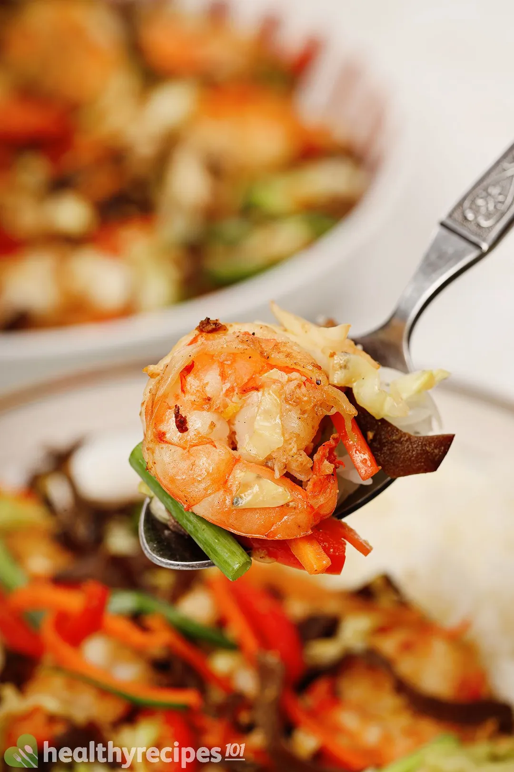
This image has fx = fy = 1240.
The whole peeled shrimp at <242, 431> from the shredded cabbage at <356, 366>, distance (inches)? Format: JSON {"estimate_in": 0.9}
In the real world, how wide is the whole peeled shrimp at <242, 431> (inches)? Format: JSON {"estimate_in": 1.5}
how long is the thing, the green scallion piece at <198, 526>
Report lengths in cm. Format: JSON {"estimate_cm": 2.8}
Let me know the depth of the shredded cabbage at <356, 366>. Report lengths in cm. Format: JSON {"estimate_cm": 21.5}
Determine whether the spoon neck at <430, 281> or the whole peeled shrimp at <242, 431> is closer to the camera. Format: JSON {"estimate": "whole peeled shrimp"}
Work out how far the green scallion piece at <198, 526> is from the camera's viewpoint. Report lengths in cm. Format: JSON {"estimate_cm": 21.3}
